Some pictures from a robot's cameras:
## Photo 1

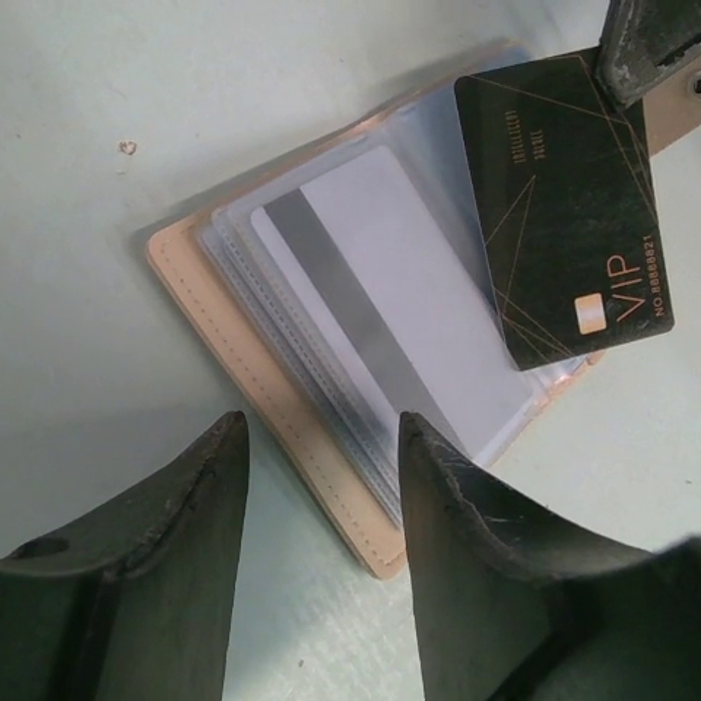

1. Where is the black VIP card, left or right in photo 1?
Right.
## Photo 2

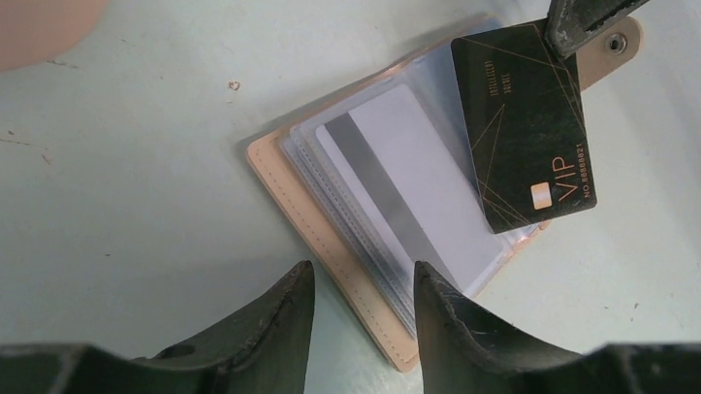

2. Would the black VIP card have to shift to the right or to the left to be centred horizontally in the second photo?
Left.
